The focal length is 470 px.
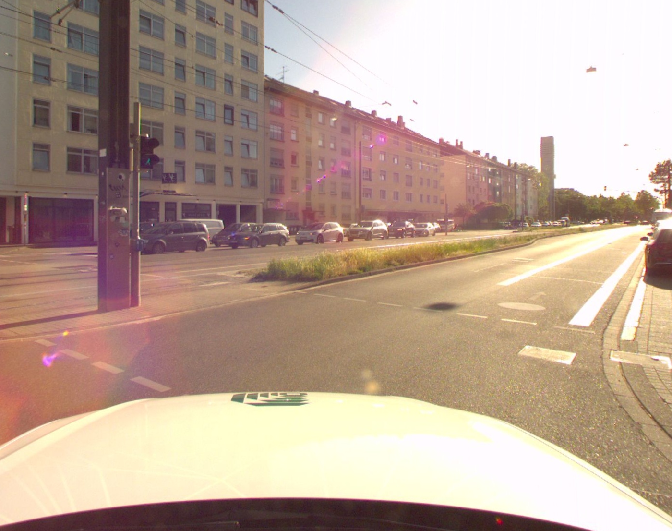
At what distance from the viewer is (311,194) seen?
5363 cm

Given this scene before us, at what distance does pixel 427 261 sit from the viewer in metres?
16.2

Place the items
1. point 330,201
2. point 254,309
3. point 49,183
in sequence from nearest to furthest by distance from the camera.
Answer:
point 254,309
point 49,183
point 330,201

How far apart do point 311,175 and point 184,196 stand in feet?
68.7

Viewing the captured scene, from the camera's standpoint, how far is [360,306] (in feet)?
26.7

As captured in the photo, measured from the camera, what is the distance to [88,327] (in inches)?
234

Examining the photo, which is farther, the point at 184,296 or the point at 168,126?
the point at 168,126

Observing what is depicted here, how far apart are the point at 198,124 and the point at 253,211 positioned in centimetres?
1164

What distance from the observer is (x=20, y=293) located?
8.58 metres

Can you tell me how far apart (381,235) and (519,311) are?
31618 mm

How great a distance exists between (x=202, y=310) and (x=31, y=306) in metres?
3.02

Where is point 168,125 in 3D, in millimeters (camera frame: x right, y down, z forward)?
(-13542, -11124, 34989)

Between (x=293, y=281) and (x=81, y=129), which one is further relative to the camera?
(x=81, y=129)

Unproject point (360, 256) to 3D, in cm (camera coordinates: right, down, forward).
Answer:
(63, -29, 1397)

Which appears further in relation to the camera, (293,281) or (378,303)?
(293,281)

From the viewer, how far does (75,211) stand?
2949 centimetres

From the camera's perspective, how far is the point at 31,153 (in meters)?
26.2

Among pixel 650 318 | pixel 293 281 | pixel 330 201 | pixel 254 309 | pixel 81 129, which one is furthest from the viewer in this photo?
pixel 330 201

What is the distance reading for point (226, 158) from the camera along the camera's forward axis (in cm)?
4080

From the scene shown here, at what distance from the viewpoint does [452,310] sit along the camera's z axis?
817cm

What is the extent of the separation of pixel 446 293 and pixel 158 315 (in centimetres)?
577

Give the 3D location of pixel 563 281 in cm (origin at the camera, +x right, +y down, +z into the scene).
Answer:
(556, 32, 1286)

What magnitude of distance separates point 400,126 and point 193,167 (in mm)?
50148
